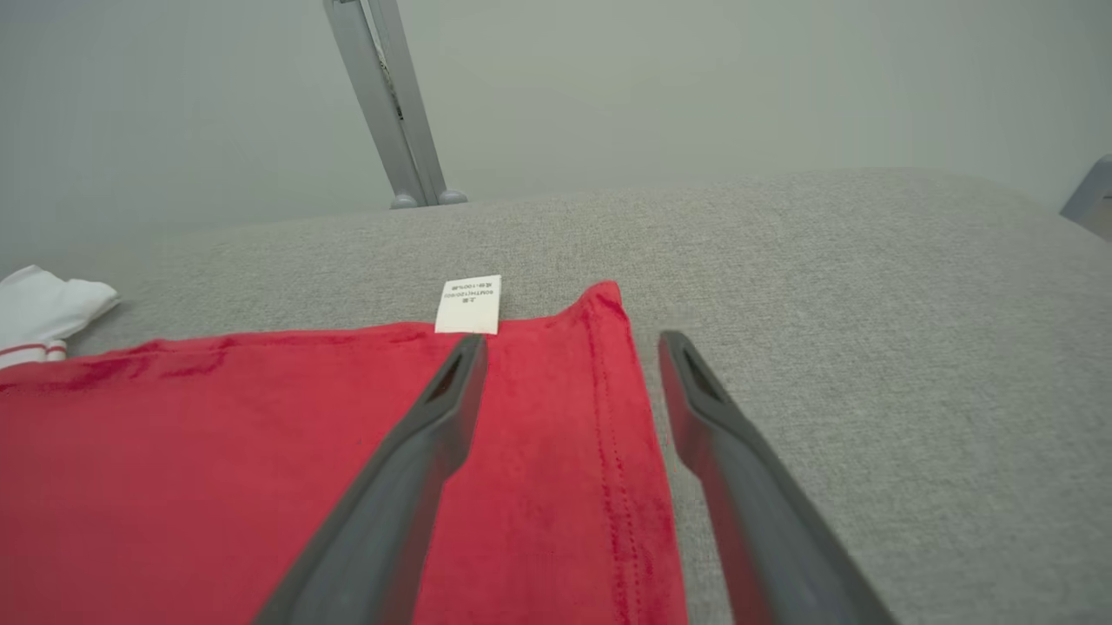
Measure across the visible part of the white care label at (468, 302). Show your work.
True size ~ 2.6 cm
Opposite edges: (439, 302), (498, 304)
Size in pixels = sqrt((498 - 439)**2 + (304 - 302)**2) = 59 px
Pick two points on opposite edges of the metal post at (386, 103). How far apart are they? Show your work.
True size ~ 7.7 cm
Opposite edges: (362, 111), (420, 92)
Size in pixels = sqrt((420 - 362)**2 + (111 - 92)**2) = 61 px
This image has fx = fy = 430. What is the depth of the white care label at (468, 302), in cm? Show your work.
Distance from the camera = focal length * true size / size in pixels = 430 * 2.6 / 59 = 18.9 cm
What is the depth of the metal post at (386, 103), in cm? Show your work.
Distance from the camera = focal length * true size / size in pixels = 430 * 7.7 / 61 = 54.3 cm
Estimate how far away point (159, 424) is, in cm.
16.4
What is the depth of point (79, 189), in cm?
57.1
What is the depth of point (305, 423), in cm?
16.0
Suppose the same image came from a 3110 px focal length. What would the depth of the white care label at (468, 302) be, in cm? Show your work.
Distance from the camera = focal length * true size / size in pixels = 3110 * 2.6 / 59 = 137.1 cm
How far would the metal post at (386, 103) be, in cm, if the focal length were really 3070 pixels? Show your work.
Distance from the camera = focal length * true size / size in pixels = 3070 * 7.7 / 61 = 387.5 cm
